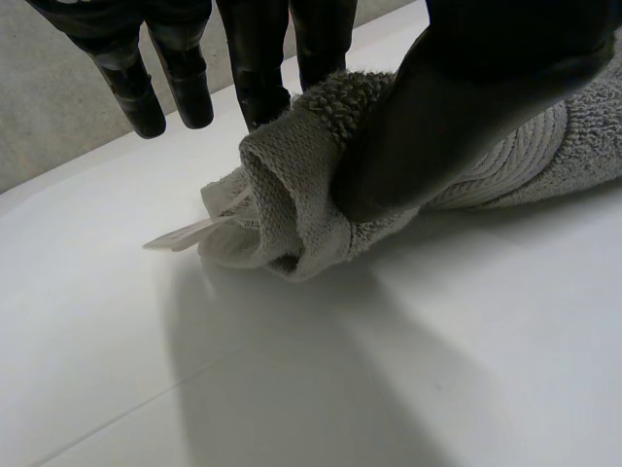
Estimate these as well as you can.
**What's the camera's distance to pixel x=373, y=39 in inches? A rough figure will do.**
roughly 22 inches

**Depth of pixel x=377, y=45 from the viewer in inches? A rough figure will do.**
roughly 20 inches

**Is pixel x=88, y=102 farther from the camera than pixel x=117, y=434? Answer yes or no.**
yes

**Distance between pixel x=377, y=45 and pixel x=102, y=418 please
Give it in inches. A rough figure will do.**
roughly 21 inches

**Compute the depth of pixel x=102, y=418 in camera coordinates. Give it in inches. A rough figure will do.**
roughly 6 inches

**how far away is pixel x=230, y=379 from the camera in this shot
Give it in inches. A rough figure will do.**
roughly 6 inches

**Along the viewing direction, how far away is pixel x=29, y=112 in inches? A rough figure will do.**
roughly 21 inches

